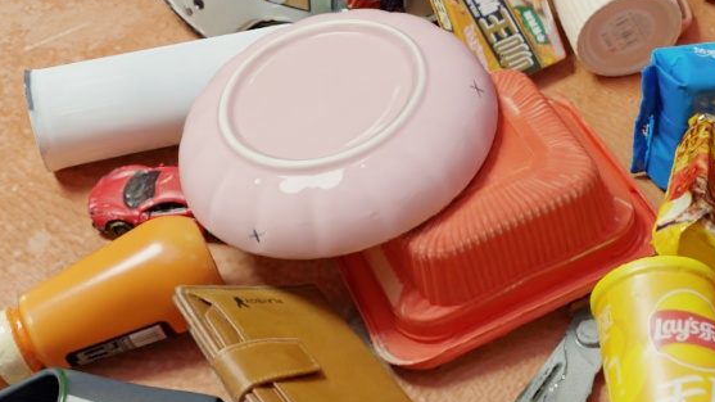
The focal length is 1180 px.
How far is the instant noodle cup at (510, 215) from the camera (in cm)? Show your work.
Opposite edges: (358, 311), (602, 141)
Physical size across the view ~ 17.7 cm
Apparent size = sqrt((602 - 358)**2 + (311 - 141)**2) = 297 px
Depth = focal length * physical size / apparent size = 1180 * 17.7 / 297 = 70.3 cm
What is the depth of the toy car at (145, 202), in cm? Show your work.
Opposite edges: (87, 211), (181, 184)
Physical size across the view ~ 6.1 cm
Apparent size = sqrt((181 - 87)**2 + (211 - 184)**2) = 98 px
Depth = focal length * physical size / apparent size = 1180 * 6.1 / 98 = 73.4 cm
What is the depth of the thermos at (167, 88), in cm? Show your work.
Opposite edges: (22, 76), (286, 27)
Physical size across the view ~ 17.7 cm
Apparent size = sqrt((286 - 22)**2 + (76 - 27)**2) = 269 px
Depth = focal length * physical size / apparent size = 1180 * 17.7 / 269 = 77.6 cm
